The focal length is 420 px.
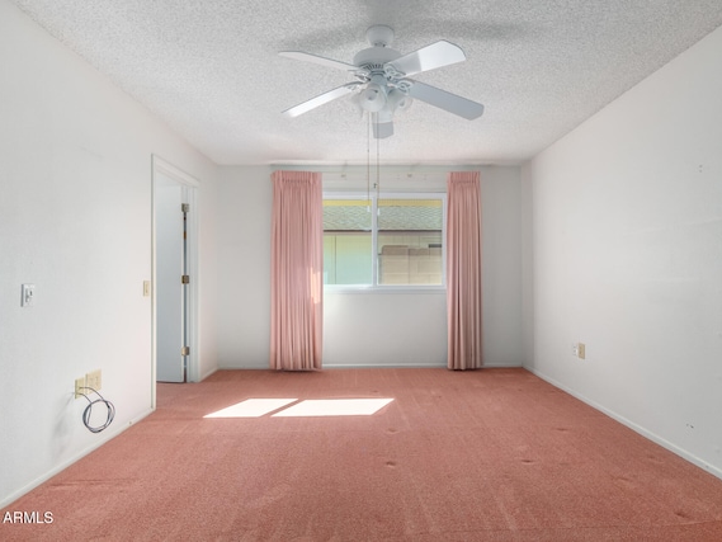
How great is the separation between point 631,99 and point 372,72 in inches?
78.1

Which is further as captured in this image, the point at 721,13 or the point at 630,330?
the point at 630,330

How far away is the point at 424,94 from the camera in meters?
2.26

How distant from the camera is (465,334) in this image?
4.72 meters

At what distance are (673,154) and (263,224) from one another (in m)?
3.88

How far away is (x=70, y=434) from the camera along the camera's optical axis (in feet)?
7.95

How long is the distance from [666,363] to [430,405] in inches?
66.5

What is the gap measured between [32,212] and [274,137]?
2.16m

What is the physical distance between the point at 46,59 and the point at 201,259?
2.37 m

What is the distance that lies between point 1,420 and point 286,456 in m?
1.39

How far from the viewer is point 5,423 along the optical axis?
6.47 ft

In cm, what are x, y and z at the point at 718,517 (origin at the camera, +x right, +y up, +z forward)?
(160, -110, 183)

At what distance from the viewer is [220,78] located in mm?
2727

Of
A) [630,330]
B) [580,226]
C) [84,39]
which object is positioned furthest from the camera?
[580,226]

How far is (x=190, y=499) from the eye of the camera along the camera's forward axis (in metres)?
2.04

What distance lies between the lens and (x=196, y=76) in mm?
2714

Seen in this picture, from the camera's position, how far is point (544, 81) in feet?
9.01

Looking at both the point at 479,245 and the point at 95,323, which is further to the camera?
the point at 479,245

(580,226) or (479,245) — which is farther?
(479,245)

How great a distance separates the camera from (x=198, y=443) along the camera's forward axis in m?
2.72

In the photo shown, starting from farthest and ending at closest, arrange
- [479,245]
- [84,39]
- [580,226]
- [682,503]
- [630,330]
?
[479,245] → [580,226] → [630,330] → [84,39] → [682,503]

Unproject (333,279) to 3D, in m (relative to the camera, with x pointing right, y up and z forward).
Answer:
(-0.33, -0.11, 4.94)

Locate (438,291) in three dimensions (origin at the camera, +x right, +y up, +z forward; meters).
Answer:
(0.92, -0.24, 4.88)
